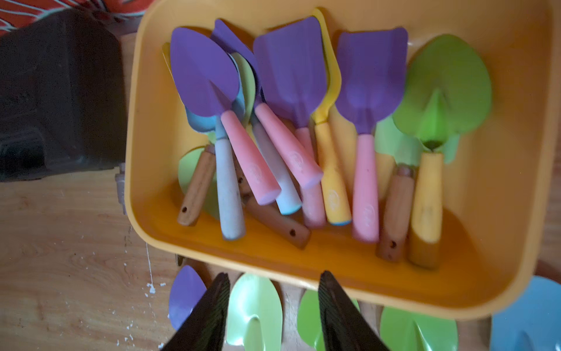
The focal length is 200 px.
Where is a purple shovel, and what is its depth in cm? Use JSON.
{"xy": [371, 53], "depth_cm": 19.5}
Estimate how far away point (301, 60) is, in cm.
20.8
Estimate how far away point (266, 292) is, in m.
0.247
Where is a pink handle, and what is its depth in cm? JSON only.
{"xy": [266, 188], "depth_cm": 17.7}
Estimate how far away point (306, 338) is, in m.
0.236
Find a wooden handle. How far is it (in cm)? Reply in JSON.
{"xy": [195, 195], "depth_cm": 22.0}
